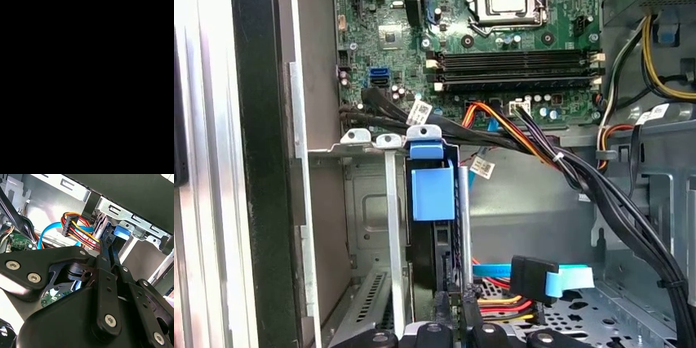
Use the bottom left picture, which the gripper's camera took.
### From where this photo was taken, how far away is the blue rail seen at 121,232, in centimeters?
Looks like 14.7 centimeters.

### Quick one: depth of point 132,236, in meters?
Approximately 0.154 meters.

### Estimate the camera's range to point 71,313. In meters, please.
0.068 meters.

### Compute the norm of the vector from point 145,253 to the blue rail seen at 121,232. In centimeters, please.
About 11.2 centimeters apart.

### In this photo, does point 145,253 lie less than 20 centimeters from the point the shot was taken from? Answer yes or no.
No

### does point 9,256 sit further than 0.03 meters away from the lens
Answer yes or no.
Yes

